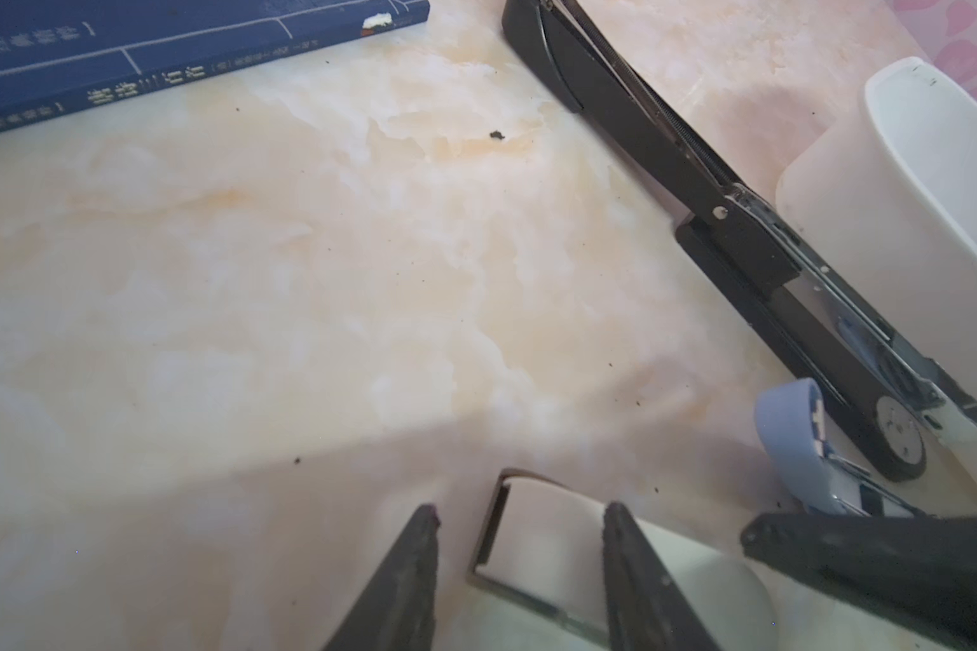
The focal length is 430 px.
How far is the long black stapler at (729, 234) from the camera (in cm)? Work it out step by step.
Real size ≈ 26.9 cm
Edge pixels: (505, 7), (920, 428)
Apparent size = sqrt((920 - 505)^2 + (428 - 7)^2) = 591 px
Depth = focal length * real size / apparent size = 430 * 26.9 / 591 = 19.6 cm
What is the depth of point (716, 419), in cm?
17.2
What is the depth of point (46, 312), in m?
0.105
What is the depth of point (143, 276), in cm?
11.6
